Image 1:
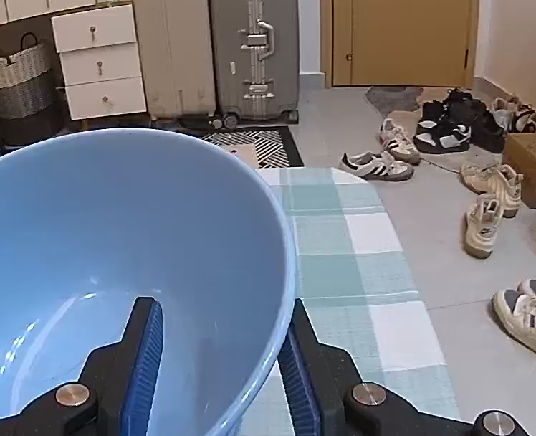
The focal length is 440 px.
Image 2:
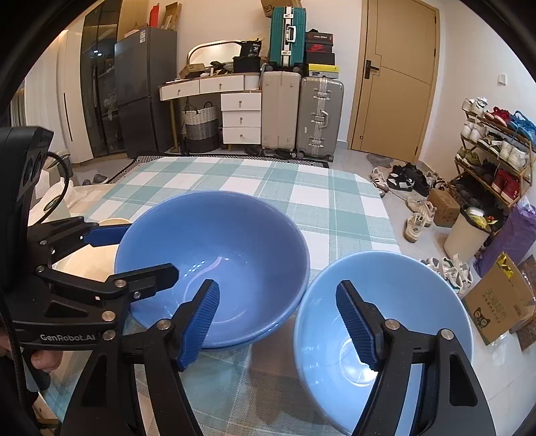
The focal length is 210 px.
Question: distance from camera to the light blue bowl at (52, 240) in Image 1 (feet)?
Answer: I'd say 0.7 feet.

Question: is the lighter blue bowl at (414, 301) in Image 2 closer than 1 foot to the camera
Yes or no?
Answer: Yes

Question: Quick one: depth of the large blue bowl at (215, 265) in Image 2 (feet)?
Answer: About 0.8 feet from the camera.

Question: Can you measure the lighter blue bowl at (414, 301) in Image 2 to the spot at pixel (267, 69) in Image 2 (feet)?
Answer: Roughly 6.8 feet in a straight line.

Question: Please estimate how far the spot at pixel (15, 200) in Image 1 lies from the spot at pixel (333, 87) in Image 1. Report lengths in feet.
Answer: 8.7 feet or so.

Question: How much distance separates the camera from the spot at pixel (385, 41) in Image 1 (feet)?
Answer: It's roughly 8.3 feet from the lens.

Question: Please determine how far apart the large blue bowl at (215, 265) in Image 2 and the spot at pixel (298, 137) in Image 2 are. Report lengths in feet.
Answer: Roughly 6.2 feet.

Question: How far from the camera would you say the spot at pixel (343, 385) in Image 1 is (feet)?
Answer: The camera is 0.3 feet from the spot at pixel (343, 385) in Image 1.

